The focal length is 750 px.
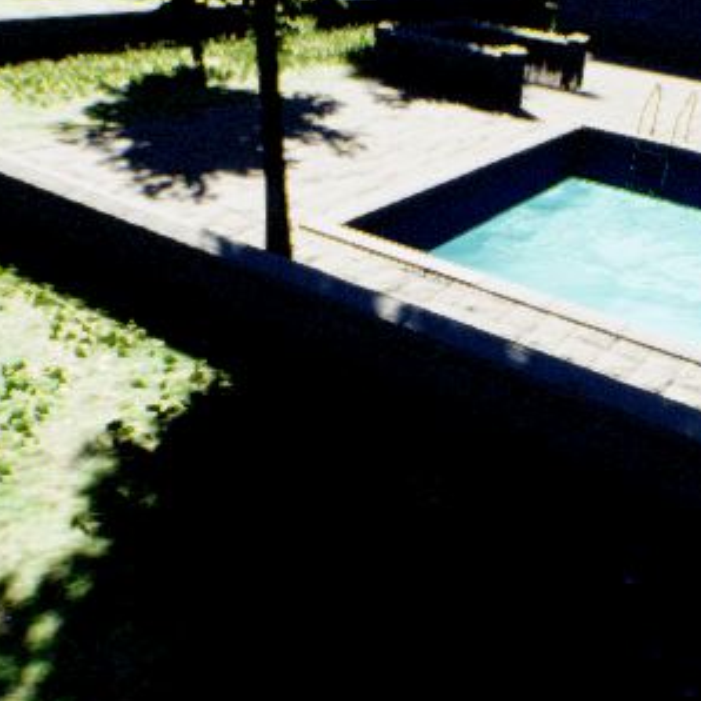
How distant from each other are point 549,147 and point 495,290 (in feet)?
22.6

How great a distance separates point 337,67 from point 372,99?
3.23 metres

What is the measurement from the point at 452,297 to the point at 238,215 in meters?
3.27

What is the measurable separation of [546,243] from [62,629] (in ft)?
41.8

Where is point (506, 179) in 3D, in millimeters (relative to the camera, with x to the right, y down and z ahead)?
(2772, -2915, 12837)

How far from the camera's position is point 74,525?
5035 millimetres

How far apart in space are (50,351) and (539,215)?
1009 centimetres

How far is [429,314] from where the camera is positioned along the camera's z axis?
19.0 ft

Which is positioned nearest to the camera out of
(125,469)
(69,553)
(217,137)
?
(69,553)

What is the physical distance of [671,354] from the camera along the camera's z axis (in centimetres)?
689

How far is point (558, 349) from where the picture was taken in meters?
7.02

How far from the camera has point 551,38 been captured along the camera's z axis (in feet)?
57.8

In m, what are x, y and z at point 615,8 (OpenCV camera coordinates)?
(8.20, -10.41, 22.55)

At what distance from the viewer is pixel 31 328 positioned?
24.0ft

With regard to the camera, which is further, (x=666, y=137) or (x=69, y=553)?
(x=666, y=137)

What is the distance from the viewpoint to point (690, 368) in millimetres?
6723

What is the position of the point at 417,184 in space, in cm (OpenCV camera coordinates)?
(106, -237, 1099)

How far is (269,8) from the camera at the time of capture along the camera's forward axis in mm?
6913

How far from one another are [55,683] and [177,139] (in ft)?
32.5

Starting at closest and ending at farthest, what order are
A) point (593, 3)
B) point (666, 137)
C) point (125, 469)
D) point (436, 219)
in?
1. point (125, 469)
2. point (436, 219)
3. point (666, 137)
4. point (593, 3)

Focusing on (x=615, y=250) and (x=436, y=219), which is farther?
(x=615, y=250)

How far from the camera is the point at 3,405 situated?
20.1ft

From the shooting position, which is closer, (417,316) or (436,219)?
(417,316)
